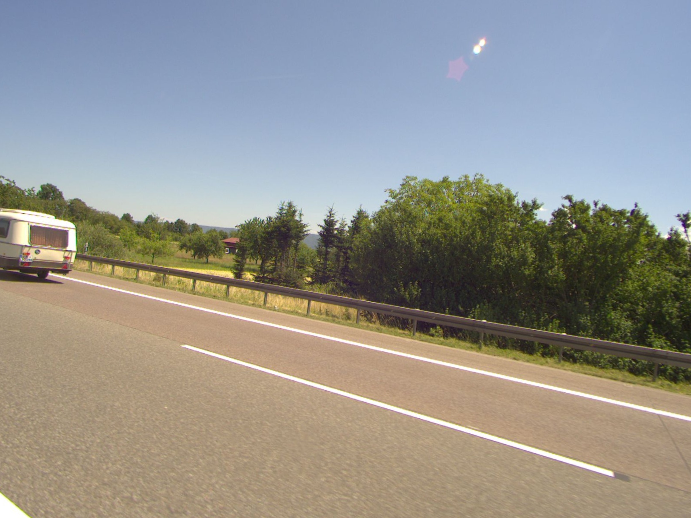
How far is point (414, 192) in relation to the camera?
126 feet

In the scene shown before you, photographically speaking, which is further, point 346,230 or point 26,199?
point 26,199

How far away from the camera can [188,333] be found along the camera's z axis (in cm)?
832

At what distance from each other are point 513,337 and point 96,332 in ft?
31.8

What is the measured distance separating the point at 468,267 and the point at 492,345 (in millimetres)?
3094

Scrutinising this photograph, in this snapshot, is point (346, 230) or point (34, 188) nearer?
point (346, 230)

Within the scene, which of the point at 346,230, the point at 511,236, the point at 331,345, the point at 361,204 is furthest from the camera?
the point at 361,204

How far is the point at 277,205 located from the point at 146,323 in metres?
27.4

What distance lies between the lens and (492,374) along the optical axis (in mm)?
8757

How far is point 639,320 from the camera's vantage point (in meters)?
13.4

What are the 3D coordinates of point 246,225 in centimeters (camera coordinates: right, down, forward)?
(-1452, -476, 6251)

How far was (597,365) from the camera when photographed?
12653 millimetres

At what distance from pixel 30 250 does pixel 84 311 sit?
452cm

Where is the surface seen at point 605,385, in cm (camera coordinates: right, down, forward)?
(538, 252, 890)

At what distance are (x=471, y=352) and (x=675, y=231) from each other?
34.0 ft

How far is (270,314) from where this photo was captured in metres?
13.7

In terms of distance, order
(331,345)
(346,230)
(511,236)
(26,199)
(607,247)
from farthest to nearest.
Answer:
(26,199) → (346,230) → (511,236) → (607,247) → (331,345)

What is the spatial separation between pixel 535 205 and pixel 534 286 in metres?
2.82

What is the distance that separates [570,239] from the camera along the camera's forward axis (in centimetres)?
1409

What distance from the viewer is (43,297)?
414 inches

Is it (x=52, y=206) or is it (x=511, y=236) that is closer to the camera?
(x=511, y=236)

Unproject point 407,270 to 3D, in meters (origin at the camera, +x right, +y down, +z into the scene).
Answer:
(2.71, 0.51, 18.75)

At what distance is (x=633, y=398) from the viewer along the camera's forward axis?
7.89 m
